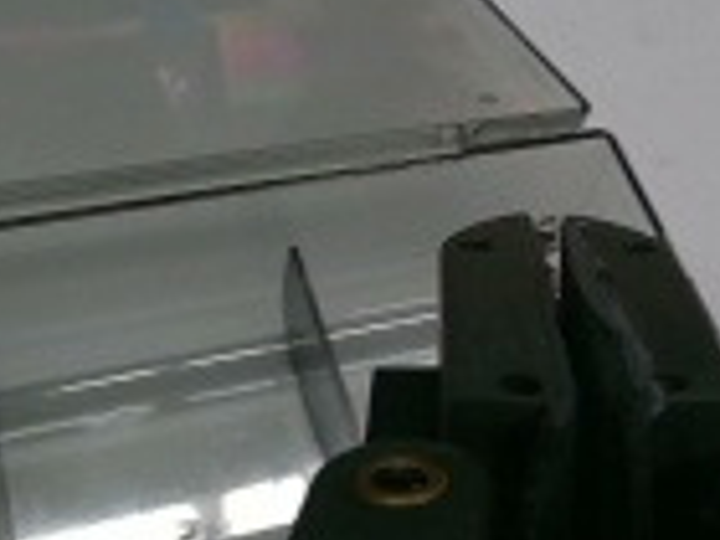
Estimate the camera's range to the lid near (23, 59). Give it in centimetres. About 25.5 cm.
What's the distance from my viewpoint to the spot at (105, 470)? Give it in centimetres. The spot at (105, 470) sits about 20.6 cm away.
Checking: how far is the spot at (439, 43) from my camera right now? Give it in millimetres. 257 mm or so.
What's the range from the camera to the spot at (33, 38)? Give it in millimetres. Maybe 260 mm.
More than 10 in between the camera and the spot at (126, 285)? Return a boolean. false
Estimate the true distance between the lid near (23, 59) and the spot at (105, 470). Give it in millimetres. Around 100 mm.
